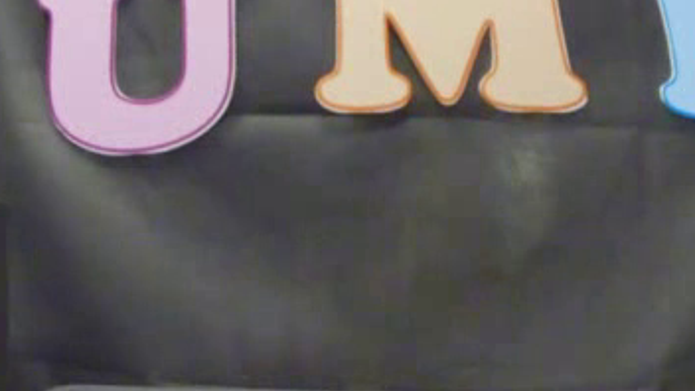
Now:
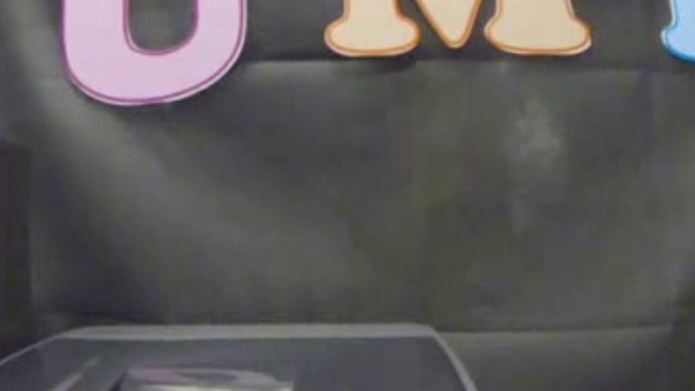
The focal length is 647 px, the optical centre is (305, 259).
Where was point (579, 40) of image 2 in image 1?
[575, 97]
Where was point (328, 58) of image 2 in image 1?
[317, 113]
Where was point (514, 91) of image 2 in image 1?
[507, 149]
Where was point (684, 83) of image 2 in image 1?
[680, 140]
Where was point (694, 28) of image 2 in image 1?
[692, 82]
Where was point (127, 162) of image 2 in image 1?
[110, 214]
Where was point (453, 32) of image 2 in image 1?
[446, 88]
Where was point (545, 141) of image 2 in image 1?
[537, 200]
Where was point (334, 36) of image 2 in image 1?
[324, 92]
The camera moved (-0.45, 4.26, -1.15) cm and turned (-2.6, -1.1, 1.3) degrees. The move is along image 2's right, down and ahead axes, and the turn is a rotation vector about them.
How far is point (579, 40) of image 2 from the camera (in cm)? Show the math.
Same point in image 1: (575, 97)
Lens distortion: too large to triangulate
Depth ≈ 70.5 cm
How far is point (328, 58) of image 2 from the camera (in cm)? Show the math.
Same point in image 1: (317, 113)
Lens distortion: too large to triangulate
Depth ≈ 73.2 cm
